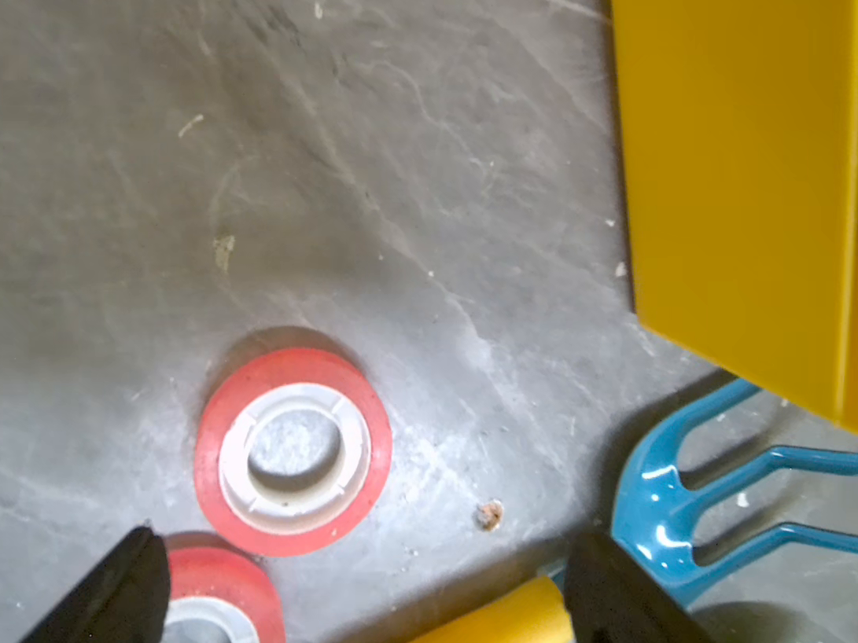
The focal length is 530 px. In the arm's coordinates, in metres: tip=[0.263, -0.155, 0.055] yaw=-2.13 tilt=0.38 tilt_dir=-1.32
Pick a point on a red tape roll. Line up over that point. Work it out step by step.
Red tape roll: at (274, 522)
Going straight down, the gripper lands at: (308, 420)
Offset right in the picture ≈ -0.010 m
Offset up in the picture ≈ -0.027 m
Picture right, in the arm's axes = (cos(yaw), sin(yaw)) = (cos(-2.13), sin(-2.13)) = (-0.531, -0.848)
Picture up, in the arm's axes = (-sin(yaw), cos(yaw)) = (0.848, -0.531)
Move = offset right * picture right + offset up * picture up = -0.010 * (-0.531, -0.848) + (-0.027) * (0.848, -0.531) = (-0.018, 0.023) m
New position = tip + move = (0.263, -0.155) + (-0.018, 0.023) = (0.245, -0.132) m
Length of the move = sqrt((-0.018)^2 + 0.023^2) = 0.029 m
Already lined up (within 0.02 m)? 0.029 >= 0.02, so no
